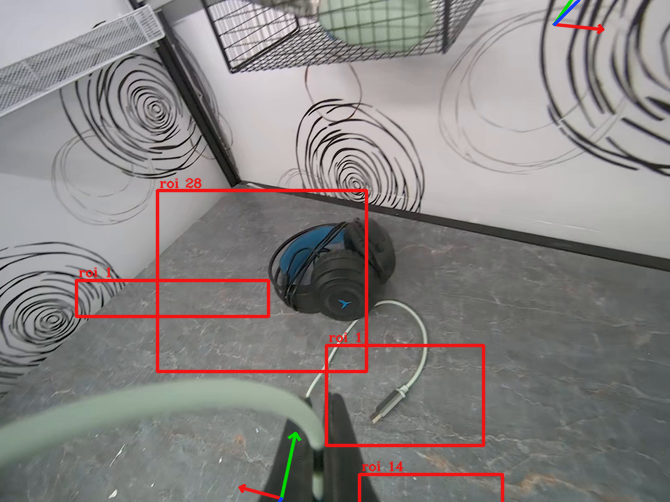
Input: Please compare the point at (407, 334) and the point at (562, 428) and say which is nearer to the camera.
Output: point at (562, 428)
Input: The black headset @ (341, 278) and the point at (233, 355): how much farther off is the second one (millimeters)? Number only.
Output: 67
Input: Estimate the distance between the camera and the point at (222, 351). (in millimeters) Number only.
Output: 447
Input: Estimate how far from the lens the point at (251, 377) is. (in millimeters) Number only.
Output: 405
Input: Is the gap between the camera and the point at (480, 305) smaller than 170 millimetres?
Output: no
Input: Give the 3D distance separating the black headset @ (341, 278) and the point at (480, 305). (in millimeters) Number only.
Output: 198
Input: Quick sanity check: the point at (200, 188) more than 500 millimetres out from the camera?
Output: yes
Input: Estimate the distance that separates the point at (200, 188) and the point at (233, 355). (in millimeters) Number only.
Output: 533
